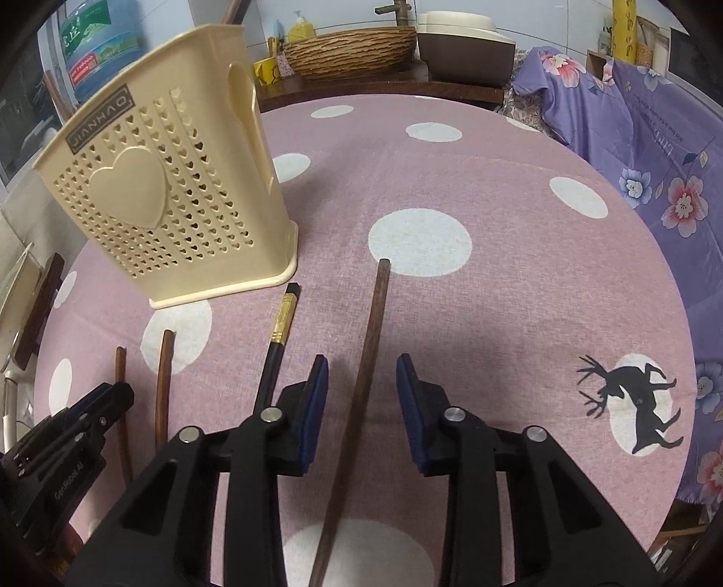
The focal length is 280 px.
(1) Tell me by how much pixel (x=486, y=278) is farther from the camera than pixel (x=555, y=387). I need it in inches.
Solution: 1.8 inches
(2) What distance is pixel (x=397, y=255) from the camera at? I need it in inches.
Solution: 7.0 inches
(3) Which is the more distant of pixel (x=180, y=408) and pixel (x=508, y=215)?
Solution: pixel (x=508, y=215)
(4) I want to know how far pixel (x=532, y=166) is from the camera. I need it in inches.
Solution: 9.2 inches
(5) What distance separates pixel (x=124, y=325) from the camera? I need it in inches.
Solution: 6.8 inches
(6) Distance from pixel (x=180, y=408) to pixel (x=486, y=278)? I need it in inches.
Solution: 8.0 inches
